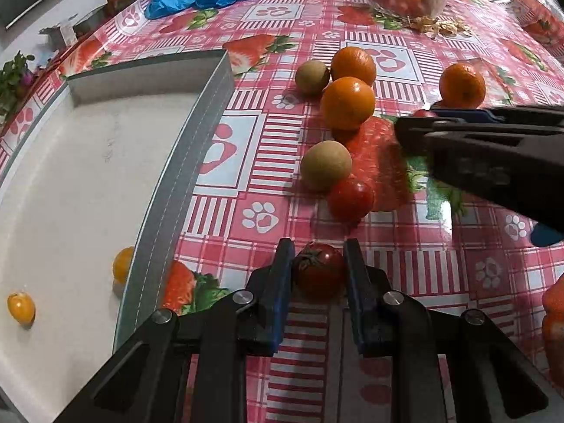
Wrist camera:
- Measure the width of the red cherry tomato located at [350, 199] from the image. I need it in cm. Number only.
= 2.1
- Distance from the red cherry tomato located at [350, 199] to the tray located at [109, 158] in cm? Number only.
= 17.6
